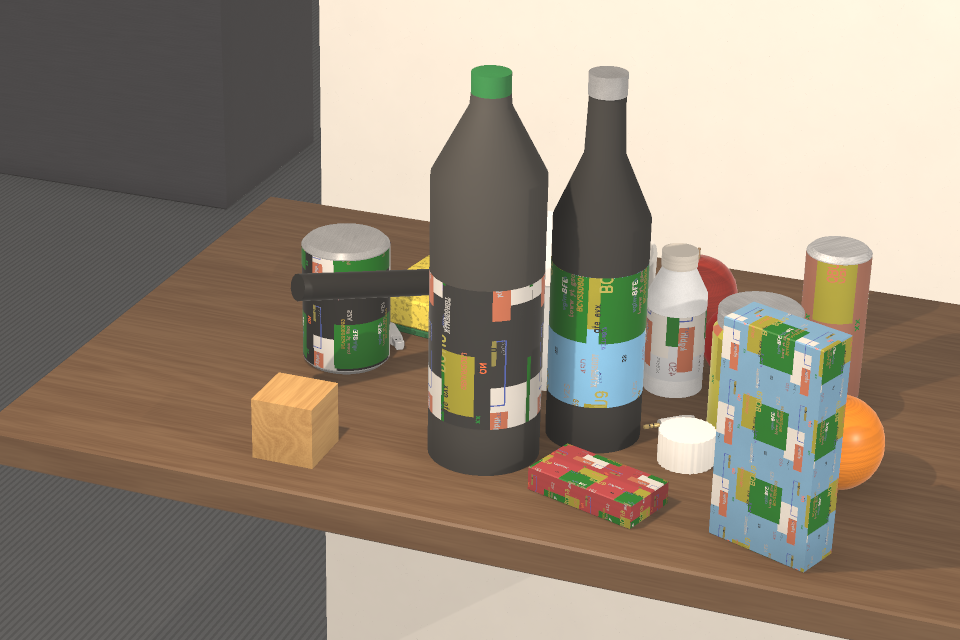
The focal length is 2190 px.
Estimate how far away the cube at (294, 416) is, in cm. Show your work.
Actual size: about 6.9 cm
Edge pixels: (286, 463), (302, 377)
Size in the image = sqrt((302 - 286)^2 + (463 - 377)^2) = 87 px
Depth = focal length * actual size / size in the image = 2190 * 6.9 / 87 = 173.7 cm
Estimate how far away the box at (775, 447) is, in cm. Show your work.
Actual size: about 18.0 cm
Edge pixels: (765, 556), (789, 314)
Size in the image = sqrt((789 - 765)^2 + (556 - 314)^2) = 243 px
Depth = focal length * actual size / size in the image = 2190 * 18.0 / 243 = 162.2 cm
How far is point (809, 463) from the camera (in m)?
1.527
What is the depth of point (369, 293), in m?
1.747
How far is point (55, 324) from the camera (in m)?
4.006
